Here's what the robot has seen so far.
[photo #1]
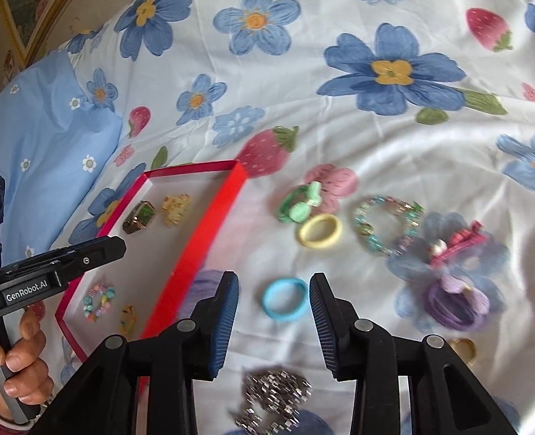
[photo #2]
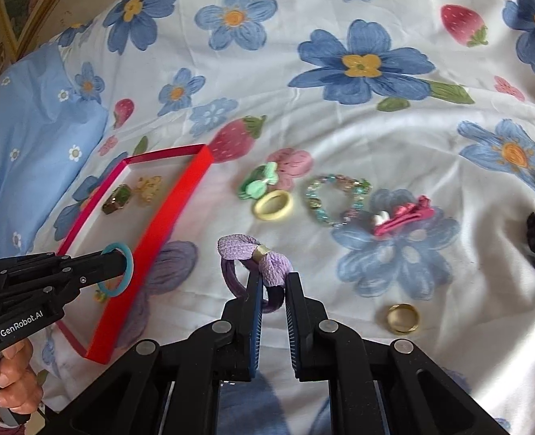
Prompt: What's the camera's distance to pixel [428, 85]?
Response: approx. 307 millimeters

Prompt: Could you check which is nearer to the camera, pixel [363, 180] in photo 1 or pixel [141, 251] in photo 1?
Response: pixel [363, 180] in photo 1

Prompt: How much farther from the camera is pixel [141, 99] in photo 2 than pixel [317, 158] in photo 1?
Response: 281 millimeters

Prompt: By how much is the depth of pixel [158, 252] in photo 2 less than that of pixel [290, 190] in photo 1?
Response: 43 millimeters

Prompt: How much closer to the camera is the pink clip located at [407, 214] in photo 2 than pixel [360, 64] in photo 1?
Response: 202 millimeters

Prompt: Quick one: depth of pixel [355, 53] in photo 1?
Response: approx. 389 millimeters

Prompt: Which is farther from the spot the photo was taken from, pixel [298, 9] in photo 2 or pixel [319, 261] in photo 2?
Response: pixel [298, 9] in photo 2

